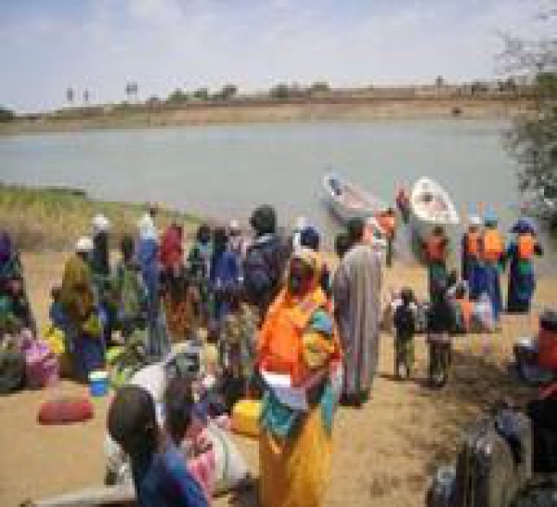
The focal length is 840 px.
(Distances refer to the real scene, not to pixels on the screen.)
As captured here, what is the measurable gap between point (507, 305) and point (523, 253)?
3.12 ft

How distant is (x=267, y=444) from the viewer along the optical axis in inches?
214

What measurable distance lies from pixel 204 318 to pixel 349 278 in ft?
11.2

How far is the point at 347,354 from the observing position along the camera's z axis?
757 cm

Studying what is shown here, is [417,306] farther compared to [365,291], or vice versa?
[417,306]

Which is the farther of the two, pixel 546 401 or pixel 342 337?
pixel 342 337

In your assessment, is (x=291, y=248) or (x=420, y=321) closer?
(x=291, y=248)

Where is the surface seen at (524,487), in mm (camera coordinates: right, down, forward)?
(1419, 1350, 4848)

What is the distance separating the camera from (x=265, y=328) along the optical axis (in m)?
5.52

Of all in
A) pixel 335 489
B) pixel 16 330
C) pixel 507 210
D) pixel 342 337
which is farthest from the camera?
pixel 507 210

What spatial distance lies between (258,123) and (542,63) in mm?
71700

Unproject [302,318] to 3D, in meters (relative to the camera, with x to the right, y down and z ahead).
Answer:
(0.15, 0.41, 5.30)

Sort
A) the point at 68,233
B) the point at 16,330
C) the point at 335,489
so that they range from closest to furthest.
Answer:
the point at 335,489
the point at 16,330
the point at 68,233

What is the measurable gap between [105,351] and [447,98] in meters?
65.3

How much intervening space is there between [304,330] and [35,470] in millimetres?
2810

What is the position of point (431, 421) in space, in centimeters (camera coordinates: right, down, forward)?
(138, 151, 758)

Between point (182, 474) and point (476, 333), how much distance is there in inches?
315

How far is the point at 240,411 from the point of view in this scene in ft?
23.7

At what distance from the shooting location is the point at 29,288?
13.9m

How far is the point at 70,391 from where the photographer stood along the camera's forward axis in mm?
8453

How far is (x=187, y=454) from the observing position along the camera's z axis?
5.83m

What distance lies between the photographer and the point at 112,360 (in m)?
8.84

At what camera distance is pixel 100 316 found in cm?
939
